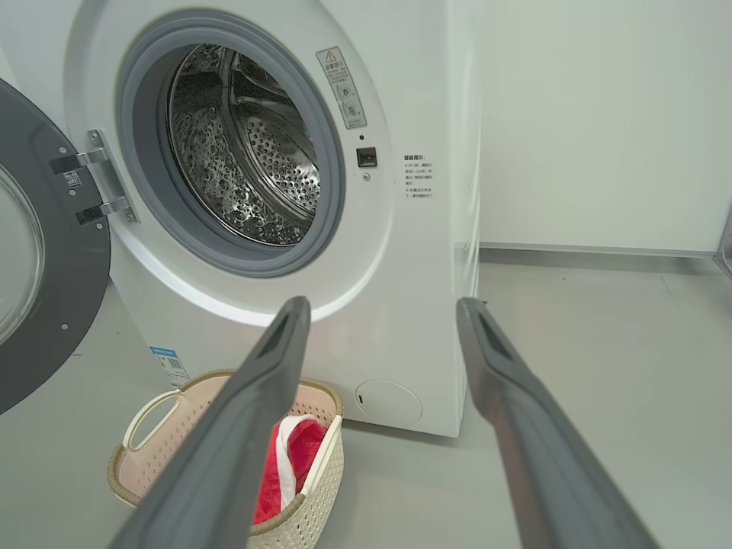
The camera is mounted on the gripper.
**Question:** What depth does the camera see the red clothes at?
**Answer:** 0.476 m.

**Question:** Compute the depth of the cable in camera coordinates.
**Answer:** No cable in view, so I can't say.

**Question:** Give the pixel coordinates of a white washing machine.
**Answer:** (413, 305)

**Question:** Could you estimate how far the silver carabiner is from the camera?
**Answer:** The camera can't see the silver carabiner from here.

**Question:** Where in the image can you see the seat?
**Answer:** I can't tell, because I don't see any seat.

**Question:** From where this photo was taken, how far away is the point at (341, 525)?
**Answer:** 0.520 m.

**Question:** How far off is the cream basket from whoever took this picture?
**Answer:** 0.500 m.

